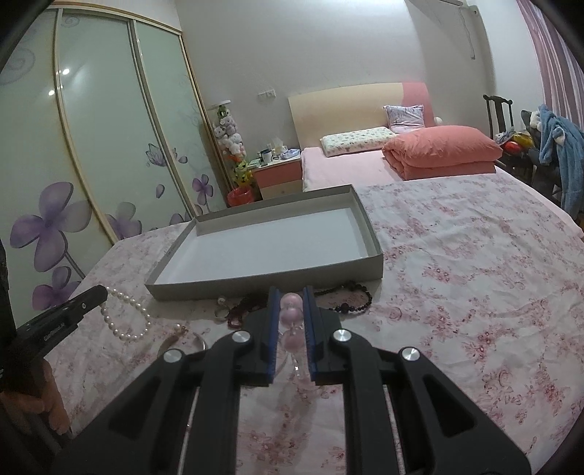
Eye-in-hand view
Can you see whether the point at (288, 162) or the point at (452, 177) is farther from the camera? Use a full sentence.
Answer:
Of the point at (288, 162) and the point at (452, 177), the more remote from the camera is the point at (288, 162).
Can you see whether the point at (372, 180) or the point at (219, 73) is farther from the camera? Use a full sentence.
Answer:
Of the point at (372, 180) and the point at (219, 73), the more remote from the camera is the point at (219, 73).
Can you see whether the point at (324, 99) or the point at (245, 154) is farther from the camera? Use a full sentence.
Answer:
Of the point at (324, 99) and the point at (245, 154), the more remote from the camera is the point at (245, 154).
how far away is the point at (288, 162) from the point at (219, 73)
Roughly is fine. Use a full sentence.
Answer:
From the point at (219, 73) to the point at (288, 162) it is 1.3 meters.
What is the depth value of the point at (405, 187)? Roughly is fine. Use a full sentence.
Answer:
The range from the camera to the point at (405, 187) is 0.4 meters.
